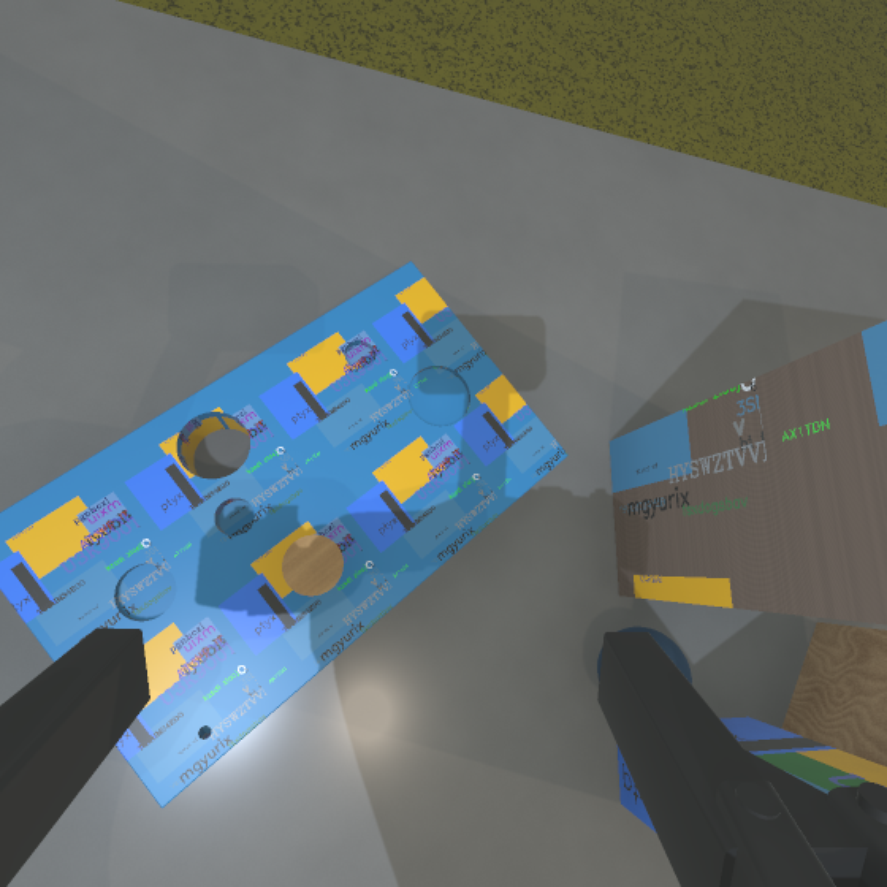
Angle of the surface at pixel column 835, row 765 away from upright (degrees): 0 degrees
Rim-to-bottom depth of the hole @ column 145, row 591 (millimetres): 4 millimetres
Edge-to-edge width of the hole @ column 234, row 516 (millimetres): 15 millimetres
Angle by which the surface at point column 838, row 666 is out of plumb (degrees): 0 degrees
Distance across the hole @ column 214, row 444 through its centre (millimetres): 28 millimetres
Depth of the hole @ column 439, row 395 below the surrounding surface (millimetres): 3 millimetres
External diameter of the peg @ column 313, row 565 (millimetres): 22 millimetres
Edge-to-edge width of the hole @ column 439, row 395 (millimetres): 29 millimetres
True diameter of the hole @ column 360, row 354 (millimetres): 14 millimetres
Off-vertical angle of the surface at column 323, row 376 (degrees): 90 degrees
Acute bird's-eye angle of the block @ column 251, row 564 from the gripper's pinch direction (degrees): 40 degrees
